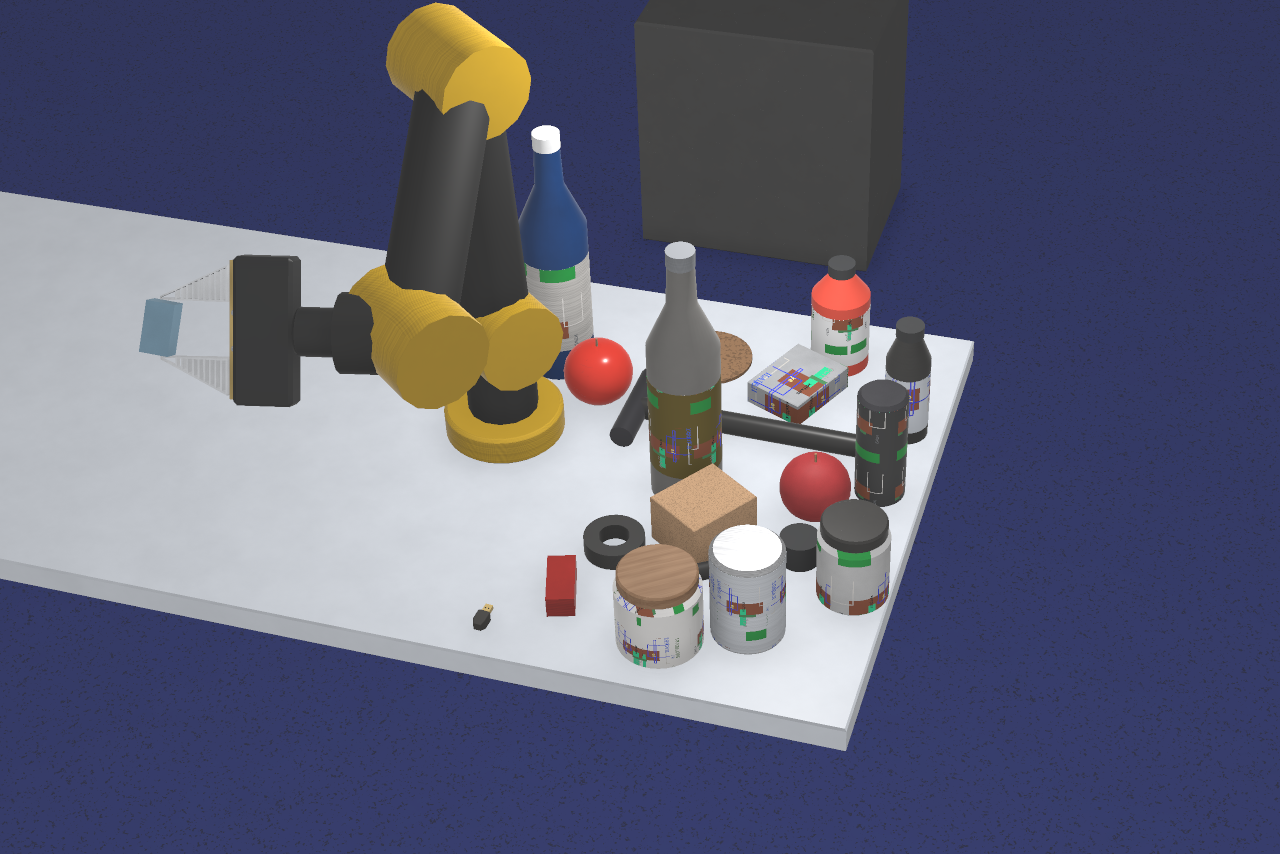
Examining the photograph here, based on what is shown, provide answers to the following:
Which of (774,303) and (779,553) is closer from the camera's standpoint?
(779,553)

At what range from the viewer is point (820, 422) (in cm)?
244.4

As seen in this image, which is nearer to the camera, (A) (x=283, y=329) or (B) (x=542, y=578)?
(A) (x=283, y=329)

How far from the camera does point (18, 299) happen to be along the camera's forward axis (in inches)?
105.54

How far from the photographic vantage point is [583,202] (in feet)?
13.88

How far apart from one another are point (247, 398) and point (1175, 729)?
1.59 meters

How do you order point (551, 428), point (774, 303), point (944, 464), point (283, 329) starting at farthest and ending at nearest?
point (774, 303) → point (944, 464) → point (551, 428) → point (283, 329)

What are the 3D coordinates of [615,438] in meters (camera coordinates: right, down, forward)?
(-0.027, 0.012, 2.419)

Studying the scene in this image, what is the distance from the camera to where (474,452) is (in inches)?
94.62

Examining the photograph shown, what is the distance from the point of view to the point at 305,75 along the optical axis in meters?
4.64

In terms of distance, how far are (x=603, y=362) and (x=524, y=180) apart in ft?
6.28

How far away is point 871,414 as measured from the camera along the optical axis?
225.3 cm

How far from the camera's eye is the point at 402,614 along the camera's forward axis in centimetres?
223.1

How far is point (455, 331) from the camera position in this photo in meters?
2.04

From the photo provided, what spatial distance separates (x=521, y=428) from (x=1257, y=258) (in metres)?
2.05

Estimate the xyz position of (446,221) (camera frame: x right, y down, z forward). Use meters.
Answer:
(-0.181, -0.192, 2.086)

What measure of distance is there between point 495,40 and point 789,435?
21.75 inches
